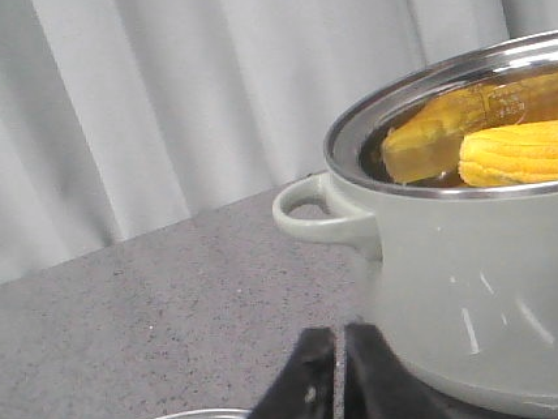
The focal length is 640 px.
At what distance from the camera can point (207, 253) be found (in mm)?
615

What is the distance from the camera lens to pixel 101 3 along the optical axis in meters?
0.64

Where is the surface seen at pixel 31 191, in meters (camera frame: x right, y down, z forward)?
(-0.253, -0.018, 0.691)

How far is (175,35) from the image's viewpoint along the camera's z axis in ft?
2.22

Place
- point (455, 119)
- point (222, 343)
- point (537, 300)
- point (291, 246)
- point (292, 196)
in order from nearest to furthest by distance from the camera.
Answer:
point (537, 300), point (292, 196), point (455, 119), point (222, 343), point (291, 246)

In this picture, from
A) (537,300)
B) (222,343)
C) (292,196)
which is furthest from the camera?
(222,343)

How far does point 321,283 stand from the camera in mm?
504

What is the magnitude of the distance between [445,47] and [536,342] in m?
0.51

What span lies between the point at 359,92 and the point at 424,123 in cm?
28.7

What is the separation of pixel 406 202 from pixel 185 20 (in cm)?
47.0

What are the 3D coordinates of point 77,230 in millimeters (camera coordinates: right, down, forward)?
(-216, 23, 718)

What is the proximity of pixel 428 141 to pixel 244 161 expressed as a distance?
1.138 ft

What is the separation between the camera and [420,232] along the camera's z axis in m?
0.27

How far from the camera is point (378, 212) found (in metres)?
0.29

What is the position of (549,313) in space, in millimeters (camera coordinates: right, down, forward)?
(110, 42, 253)

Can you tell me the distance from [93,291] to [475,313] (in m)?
0.43

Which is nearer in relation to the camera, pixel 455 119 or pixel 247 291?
pixel 455 119

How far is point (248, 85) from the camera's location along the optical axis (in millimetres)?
710

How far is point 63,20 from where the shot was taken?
644mm

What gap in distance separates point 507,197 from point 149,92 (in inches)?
19.68

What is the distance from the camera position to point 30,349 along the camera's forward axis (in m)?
0.55

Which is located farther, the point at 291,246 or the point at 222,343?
the point at 291,246

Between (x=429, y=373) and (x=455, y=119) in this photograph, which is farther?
(x=455, y=119)
